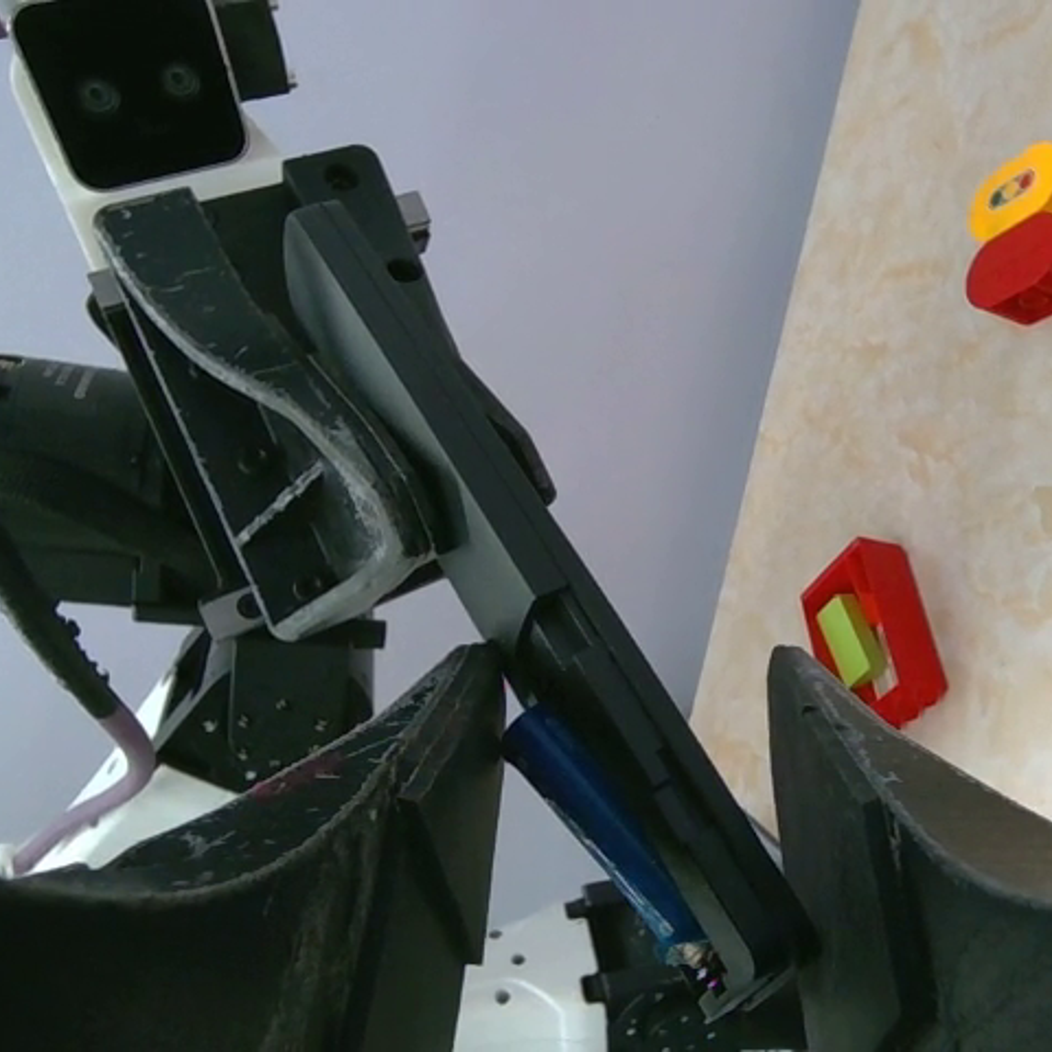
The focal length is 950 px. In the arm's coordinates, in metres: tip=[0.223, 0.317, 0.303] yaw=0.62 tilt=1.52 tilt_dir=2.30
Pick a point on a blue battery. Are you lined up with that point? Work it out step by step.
Blue battery: at (559, 768)
Spot straight below the gripper: (634, 663)
Gap right in the image: about 0.001 m
Gap up in the image: about -0.019 m
Image right, in the arm's axes = (cos(yaw), sin(yaw)) = (cos(0.62), sin(0.62)) = (0.814, 0.581)
Image up, in the arm's axes = (-sin(yaw), cos(yaw)) = (-0.581, 0.814)
Move = gap right * image right + gap up * image up = 0.001 * (0.814, 0.581) + (-0.019) * (-0.581, 0.814) = (0.012, -0.015) m
Goal = tip + move = (0.223, 0.317) + (0.012, -0.015) = (0.235, 0.302) m
Distance to move = sqrt(0.012^2 + (-0.015)^2) = 0.019 m
Lined up (within 0.02 m)? 0.019 < 0.02, so yes
